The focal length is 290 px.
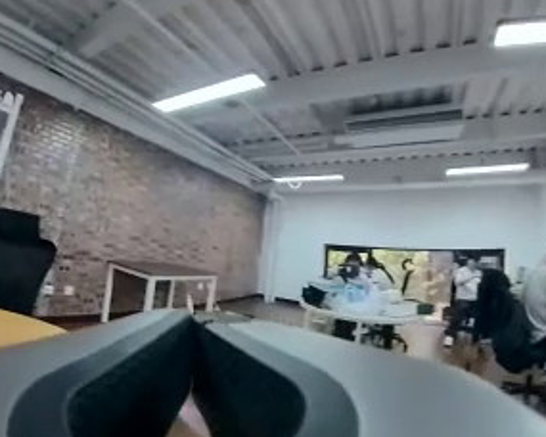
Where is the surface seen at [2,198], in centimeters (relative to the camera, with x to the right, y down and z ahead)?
(-228.8, -8.5, 180.3)

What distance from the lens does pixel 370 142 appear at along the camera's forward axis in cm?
375.4

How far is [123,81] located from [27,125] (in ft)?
4.462

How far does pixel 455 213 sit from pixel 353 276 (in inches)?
87.11

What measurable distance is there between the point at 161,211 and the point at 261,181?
8.925 feet

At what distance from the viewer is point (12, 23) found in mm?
1280

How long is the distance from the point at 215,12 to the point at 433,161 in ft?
14.314

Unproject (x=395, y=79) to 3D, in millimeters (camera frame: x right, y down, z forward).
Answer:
(1158, -1192, 2447)

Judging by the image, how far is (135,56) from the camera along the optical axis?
242.7 centimetres

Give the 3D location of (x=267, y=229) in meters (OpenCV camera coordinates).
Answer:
(-0.115, 0.226, 6.261)

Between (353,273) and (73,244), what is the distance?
3.897m

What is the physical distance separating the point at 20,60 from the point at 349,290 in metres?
3.426

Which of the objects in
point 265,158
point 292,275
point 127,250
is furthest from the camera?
point 292,275

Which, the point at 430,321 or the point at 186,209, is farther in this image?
the point at 430,321

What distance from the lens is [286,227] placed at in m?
6.009

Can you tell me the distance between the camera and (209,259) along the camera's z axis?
189.00 inches

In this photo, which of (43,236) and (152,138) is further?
(152,138)

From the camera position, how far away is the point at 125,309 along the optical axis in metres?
3.211

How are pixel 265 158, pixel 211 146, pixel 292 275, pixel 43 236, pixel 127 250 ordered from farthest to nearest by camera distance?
pixel 292 275, pixel 265 158, pixel 211 146, pixel 127 250, pixel 43 236

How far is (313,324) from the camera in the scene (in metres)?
4.363

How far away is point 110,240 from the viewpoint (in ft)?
9.700

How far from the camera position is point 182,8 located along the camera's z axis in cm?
183.7

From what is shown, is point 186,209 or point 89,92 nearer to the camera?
point 89,92
